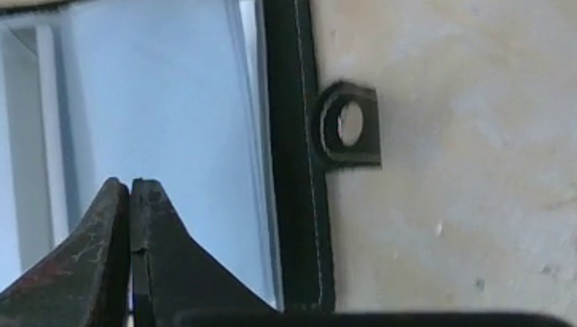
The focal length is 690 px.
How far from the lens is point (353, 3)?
207 mm

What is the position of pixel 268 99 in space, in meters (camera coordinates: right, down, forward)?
(-0.006, -0.019, 0.204)

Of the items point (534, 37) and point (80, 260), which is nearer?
point (80, 260)

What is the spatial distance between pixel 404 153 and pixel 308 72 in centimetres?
3.6

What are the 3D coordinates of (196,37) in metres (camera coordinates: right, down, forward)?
(-0.027, -0.037, 0.201)

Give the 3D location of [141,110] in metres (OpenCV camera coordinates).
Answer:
(-0.045, -0.016, 0.208)

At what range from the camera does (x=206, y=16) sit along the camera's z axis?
0.200 meters

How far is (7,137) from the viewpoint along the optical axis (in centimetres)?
21.4

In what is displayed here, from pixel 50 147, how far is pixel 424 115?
0.114 m

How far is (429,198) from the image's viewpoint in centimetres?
20.8

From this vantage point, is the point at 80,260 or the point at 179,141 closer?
the point at 80,260

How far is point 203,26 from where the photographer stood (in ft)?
0.657

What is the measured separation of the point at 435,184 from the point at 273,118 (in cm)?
4.9

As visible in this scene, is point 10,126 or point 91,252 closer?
point 91,252

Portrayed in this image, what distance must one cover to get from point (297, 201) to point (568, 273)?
0.074 meters

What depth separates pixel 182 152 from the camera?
0.682ft

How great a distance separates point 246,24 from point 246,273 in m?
0.073

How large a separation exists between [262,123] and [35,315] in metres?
0.132

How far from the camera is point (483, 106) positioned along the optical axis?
0.671ft

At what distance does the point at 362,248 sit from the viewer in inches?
8.35

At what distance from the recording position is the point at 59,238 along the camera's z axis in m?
0.215
